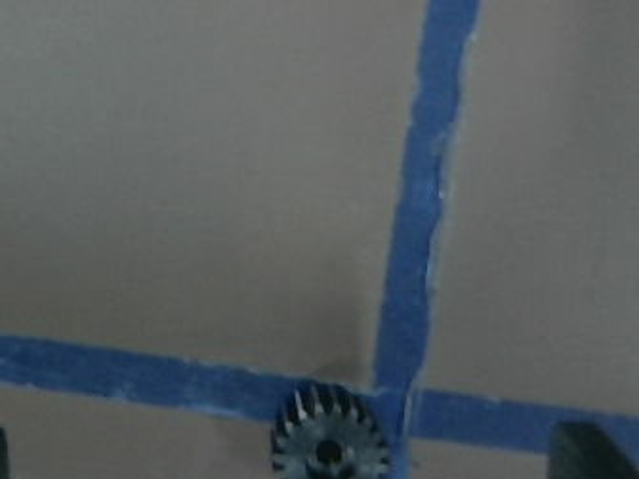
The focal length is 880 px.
Aligning the TCP with the bearing gear at (327, 445) requires a shift to the right.
